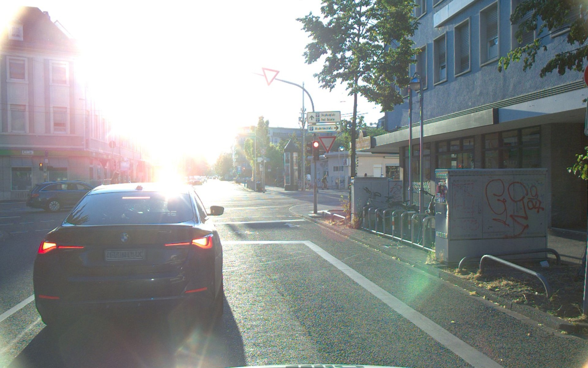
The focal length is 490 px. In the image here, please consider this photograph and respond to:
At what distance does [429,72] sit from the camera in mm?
20975

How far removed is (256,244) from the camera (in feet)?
38.4

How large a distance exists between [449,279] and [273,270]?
2.88 m

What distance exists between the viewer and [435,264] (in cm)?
872

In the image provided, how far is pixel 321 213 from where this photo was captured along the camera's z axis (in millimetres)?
21571

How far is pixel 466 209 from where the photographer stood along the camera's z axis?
29.1ft

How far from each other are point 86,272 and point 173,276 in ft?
2.47

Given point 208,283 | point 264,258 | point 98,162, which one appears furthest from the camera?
point 98,162

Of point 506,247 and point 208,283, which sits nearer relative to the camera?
point 208,283

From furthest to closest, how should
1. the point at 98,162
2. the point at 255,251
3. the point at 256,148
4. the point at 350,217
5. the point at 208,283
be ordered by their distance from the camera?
1. the point at 256,148
2. the point at 98,162
3. the point at 350,217
4. the point at 255,251
5. the point at 208,283

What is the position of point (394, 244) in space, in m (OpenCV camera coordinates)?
(2.19, 1.39, 11.30)

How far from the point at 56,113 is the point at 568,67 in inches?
1582

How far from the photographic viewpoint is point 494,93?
52.9 ft

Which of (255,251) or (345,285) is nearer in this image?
(345,285)

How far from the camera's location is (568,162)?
13.5 meters

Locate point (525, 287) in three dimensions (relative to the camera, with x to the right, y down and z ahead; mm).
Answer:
(3037, 1355, 6614)

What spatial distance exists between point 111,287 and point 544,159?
12.8m

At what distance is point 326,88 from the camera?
16.1 m

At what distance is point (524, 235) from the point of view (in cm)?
909

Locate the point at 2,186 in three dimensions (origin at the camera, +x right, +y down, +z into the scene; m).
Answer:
(-22.43, 0.38, 37.43)

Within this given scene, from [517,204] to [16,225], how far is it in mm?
17489

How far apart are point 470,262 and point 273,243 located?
193 inches
